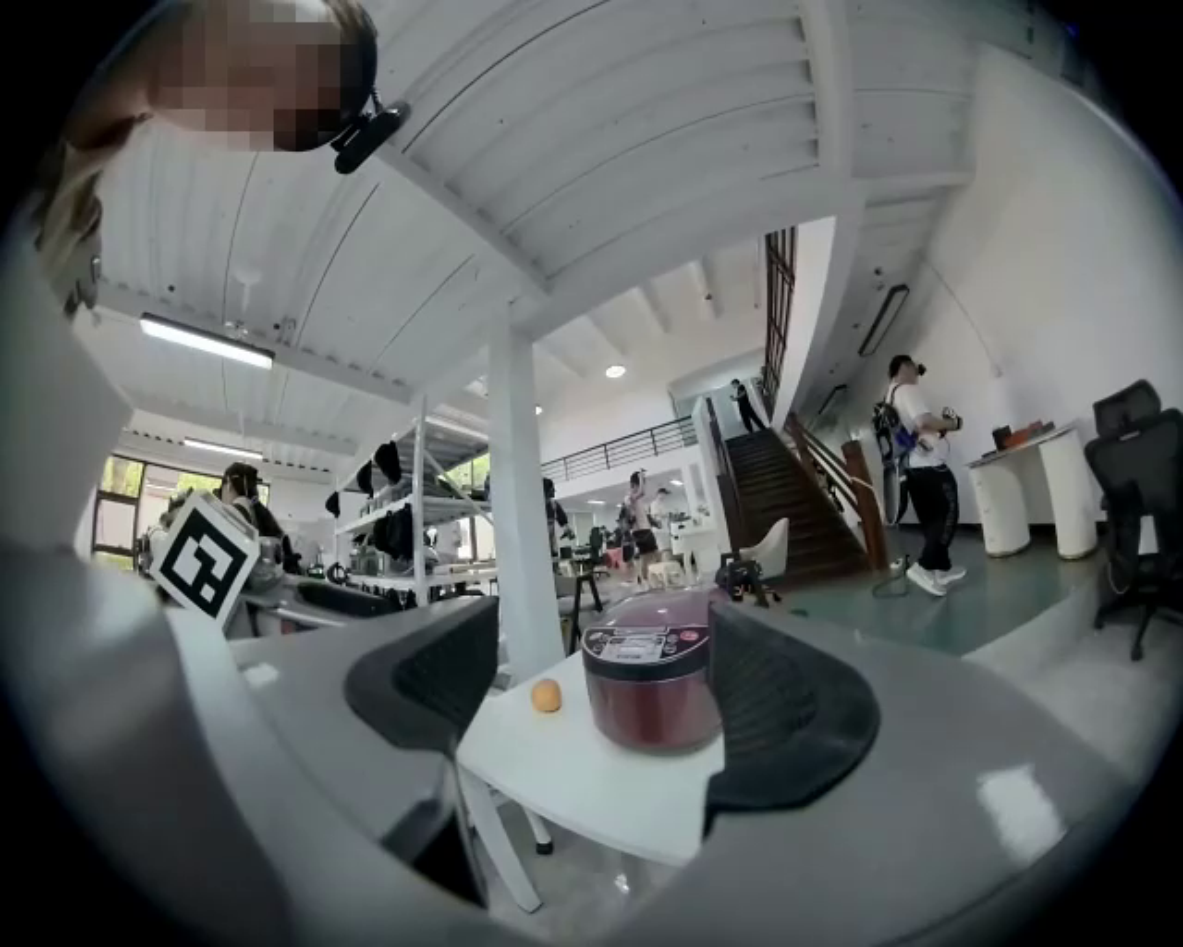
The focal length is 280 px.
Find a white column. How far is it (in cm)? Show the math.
Position in the image: (514, 465)
Edges: (493, 498), (542, 493)
Span in the image = √((542 - 493)² + (498 - 493)²) = 49 px
Real span ≈ 29.2 cm
Distance = focal length · real span / span in the image = 280 · 29.2 / 49 = 166.9 cm
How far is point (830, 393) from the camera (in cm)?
364.6
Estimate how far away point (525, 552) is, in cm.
144.4
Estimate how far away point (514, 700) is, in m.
0.540
